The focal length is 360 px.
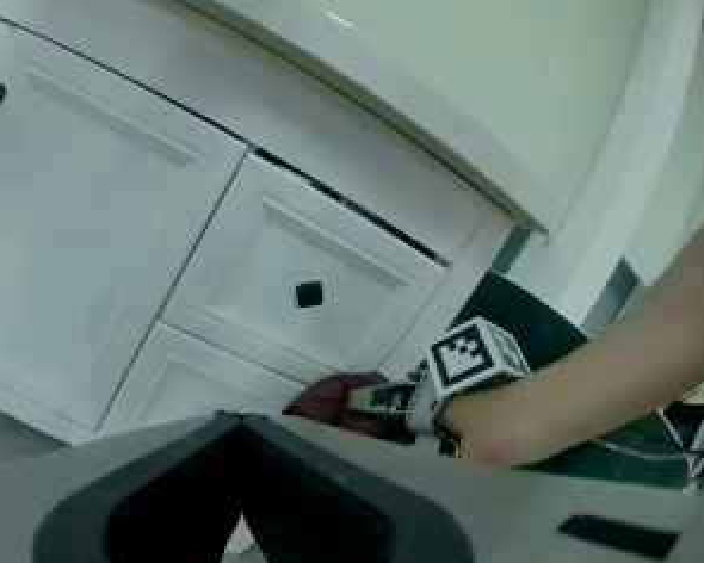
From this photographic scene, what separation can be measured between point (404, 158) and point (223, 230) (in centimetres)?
21.7

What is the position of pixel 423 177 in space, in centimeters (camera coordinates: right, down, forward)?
(8.5, -11.7, 41.8)

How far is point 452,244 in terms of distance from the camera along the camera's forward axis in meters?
0.467

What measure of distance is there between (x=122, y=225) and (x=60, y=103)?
0.488 feet

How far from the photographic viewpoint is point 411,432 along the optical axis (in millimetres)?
385

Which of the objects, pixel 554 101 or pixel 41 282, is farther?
pixel 554 101

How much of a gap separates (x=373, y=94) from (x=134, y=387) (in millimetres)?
447

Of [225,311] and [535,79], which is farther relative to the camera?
[535,79]

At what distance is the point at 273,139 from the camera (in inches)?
13.64

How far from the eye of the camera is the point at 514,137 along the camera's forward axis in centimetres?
97.2

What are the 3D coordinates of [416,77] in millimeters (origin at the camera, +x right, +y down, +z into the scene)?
(72, -197, 335)

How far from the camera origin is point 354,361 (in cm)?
48.9

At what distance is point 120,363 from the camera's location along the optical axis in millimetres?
385

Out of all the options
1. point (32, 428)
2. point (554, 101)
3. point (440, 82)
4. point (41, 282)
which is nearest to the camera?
point (41, 282)

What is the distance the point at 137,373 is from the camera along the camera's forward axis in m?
0.396

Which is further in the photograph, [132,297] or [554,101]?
[554,101]

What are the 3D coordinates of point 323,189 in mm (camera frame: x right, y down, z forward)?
(-28, -99, 384)

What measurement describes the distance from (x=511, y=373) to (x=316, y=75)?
342mm

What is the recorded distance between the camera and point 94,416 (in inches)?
15.76

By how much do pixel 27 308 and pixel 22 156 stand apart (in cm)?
19.0

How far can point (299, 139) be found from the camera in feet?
1.167

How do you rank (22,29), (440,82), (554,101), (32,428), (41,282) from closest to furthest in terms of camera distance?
1. (22,29)
2. (41,282)
3. (32,428)
4. (440,82)
5. (554,101)

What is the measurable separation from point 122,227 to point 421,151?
34.3 centimetres
